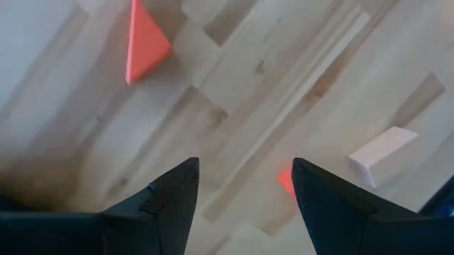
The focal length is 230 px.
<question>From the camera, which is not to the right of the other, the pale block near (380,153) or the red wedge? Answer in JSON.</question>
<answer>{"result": "the red wedge"}</answer>
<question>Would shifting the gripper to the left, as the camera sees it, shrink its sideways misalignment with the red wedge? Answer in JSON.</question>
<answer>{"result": "yes"}</answer>
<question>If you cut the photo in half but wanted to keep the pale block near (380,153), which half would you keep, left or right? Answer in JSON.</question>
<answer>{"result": "right"}</answer>
